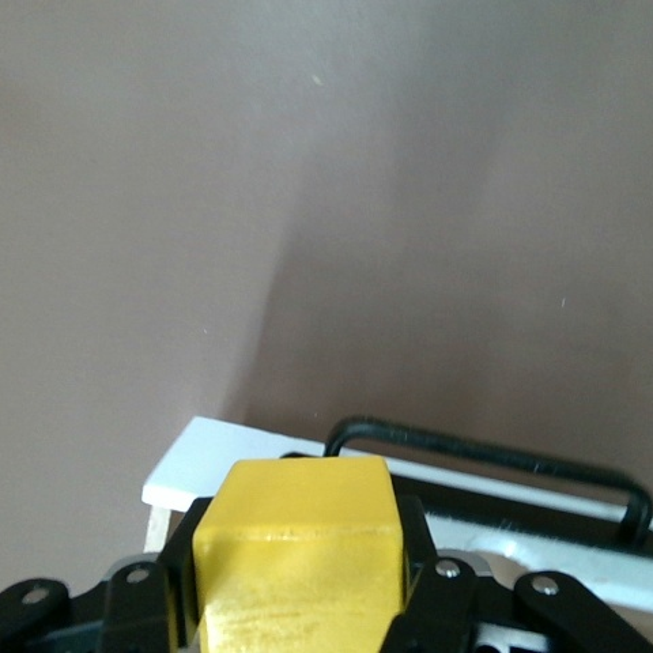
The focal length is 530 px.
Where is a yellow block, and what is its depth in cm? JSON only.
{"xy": [299, 538], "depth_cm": 12.4}
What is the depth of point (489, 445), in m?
0.258
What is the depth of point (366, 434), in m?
0.252
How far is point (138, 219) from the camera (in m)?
0.385
